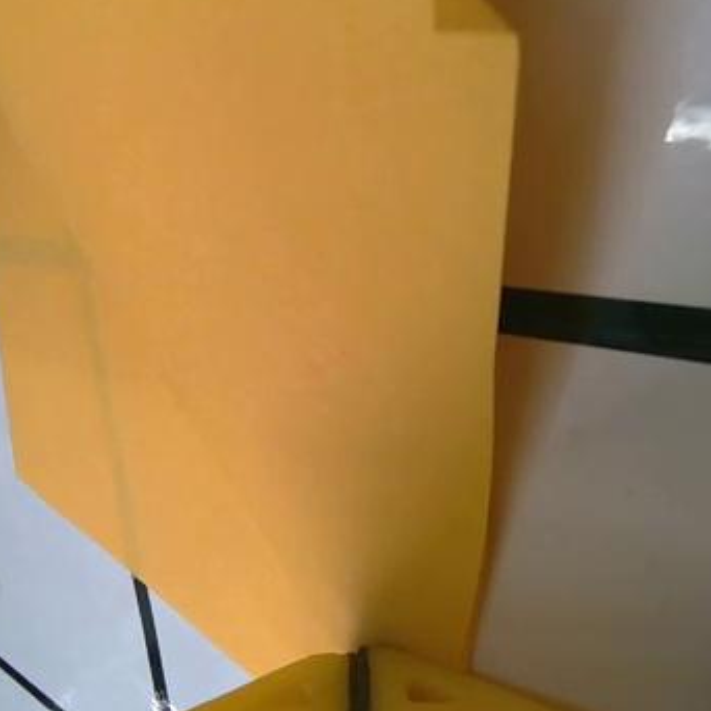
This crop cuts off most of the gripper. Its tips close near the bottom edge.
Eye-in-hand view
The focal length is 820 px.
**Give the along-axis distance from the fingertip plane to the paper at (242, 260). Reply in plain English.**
In the gripper's forward direction, the gap from the tips to the paper at (242, 260) measures 0.014 m.

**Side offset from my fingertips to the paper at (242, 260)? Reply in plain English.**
The arm's lateral step to align the jaws with the paper at (242, 260) is 0.013 m to the left.

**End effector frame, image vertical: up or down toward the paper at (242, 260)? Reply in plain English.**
Going by the hand-eye camera, the hand must shift toward the paper at (242, 260) up.

